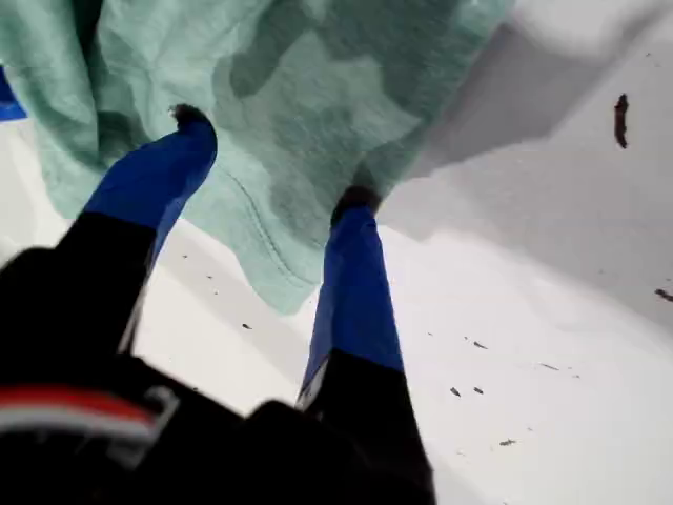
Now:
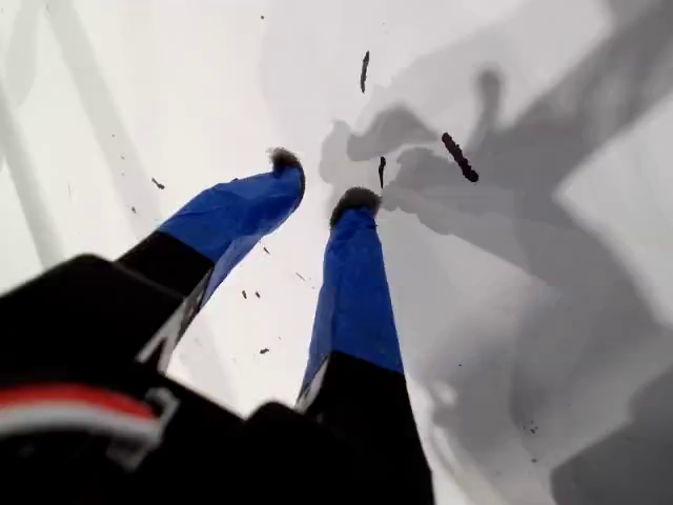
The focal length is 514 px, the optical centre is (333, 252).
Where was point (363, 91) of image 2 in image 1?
[624, 142]
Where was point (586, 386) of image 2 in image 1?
out of view
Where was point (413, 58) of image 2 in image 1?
out of view
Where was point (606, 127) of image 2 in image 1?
out of view
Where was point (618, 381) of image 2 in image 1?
out of view
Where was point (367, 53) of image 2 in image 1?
[623, 97]
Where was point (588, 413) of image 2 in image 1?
out of view
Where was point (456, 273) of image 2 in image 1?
out of view
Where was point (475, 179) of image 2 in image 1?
out of view
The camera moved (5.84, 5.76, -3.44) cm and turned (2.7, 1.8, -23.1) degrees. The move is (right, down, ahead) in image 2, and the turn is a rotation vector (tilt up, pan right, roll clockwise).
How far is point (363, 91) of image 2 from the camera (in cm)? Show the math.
Match in image 1: (624, 142)
Lens distortion: small
Corrected for the turn = (624, 142) rotated by (-2.7, -1.8, 23.1) degrees = (617, 285)
Disparity in x = 617 − 363 = 254 px
Pixels from centre = 617 − 333 = 284 px
Depth = (focal length × move right − pixels from centre × move ahead) / disparity = (514 × 5.84 − 284 × (-3.44)) / 254 = (3001.76 − (-976.96)) / 254 = 3978.72 / 254 = 15.7 cm
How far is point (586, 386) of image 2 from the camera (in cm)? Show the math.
Match in image 1: out of view, so can't triangulate
Depth by eye ≈ 13.8 cm
